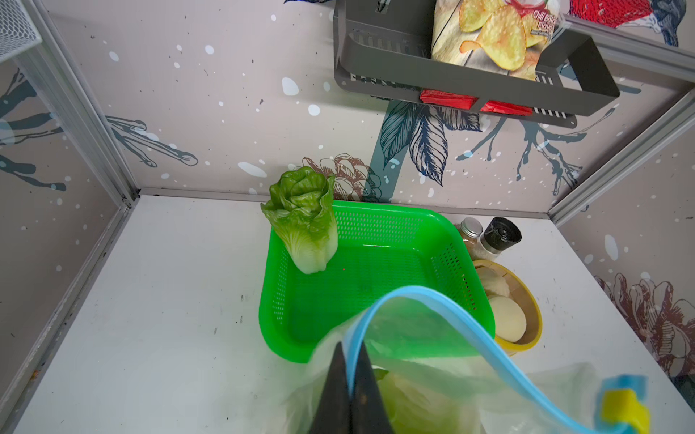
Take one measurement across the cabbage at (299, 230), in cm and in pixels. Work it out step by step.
Real size ≈ 16.8 cm
Endpoints: (296, 169), (301, 270)
Size in the image = √((301 − 296)² + (270 − 169)²) = 101 px
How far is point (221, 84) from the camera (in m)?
0.44
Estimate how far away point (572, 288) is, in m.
0.61
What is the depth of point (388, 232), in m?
0.55
